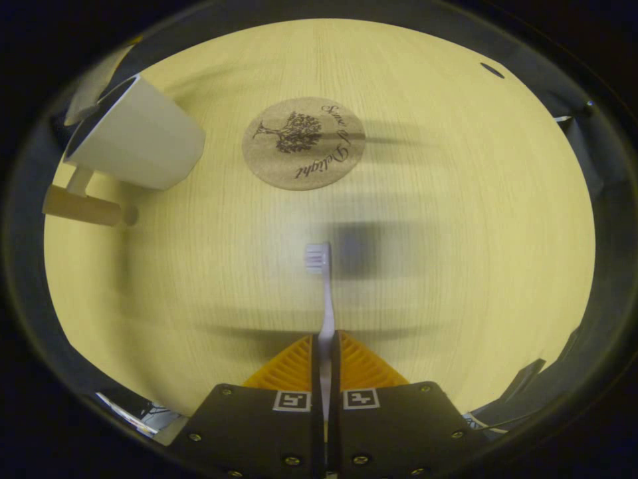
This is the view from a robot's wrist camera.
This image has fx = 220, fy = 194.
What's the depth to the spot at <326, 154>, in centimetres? 15.5 centimetres
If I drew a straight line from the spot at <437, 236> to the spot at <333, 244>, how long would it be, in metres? 0.079 metres
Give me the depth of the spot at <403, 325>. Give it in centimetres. 14.4 centimetres
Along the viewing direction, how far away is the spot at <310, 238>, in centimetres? 15.1 centimetres
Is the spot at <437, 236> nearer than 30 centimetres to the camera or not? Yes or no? yes
